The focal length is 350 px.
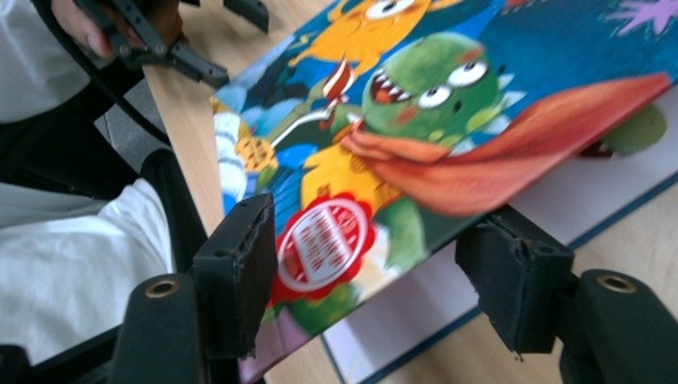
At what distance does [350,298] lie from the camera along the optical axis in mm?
87

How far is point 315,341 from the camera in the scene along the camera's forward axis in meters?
0.154

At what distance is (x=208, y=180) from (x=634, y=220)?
0.220 metres

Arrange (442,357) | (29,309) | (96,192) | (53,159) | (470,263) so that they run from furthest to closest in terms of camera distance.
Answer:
(96,192), (53,159), (29,309), (442,357), (470,263)

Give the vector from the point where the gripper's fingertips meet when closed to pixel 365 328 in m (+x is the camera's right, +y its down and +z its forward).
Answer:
(0.003, 0.052, 0.037)

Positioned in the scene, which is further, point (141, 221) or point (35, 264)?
point (141, 221)

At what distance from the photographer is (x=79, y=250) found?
9.74 inches

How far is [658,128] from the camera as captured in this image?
0.139 m

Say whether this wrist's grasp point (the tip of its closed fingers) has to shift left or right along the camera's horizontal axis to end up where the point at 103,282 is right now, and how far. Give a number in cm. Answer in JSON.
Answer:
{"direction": "left", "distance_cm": 16.8}

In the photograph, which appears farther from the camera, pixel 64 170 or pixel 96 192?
pixel 96 192

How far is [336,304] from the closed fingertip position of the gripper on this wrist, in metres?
0.035

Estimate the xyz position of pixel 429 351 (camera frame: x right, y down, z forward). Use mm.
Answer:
(36, 63, 136)

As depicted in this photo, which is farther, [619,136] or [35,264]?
[35,264]

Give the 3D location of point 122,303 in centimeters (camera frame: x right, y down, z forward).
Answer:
(-14.3, 7.4, 22.8)

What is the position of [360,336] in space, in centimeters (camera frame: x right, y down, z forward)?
(0.9, 6.2, 14.9)

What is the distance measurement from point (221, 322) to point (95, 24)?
0.262 m

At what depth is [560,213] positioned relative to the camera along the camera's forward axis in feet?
0.458

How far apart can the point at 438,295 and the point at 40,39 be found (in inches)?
15.32

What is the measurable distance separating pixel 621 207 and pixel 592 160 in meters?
0.022

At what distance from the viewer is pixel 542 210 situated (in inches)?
5.62

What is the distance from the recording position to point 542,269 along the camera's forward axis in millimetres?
67

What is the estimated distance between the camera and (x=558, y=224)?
0.453ft

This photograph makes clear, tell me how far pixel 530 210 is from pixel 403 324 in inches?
2.79

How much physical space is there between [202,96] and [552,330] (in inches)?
10.71

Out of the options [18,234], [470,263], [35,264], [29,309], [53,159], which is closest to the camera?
[470,263]

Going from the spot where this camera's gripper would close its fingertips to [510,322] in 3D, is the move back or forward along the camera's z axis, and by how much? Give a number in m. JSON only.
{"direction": "back", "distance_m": 0.039}

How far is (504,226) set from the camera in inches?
3.08
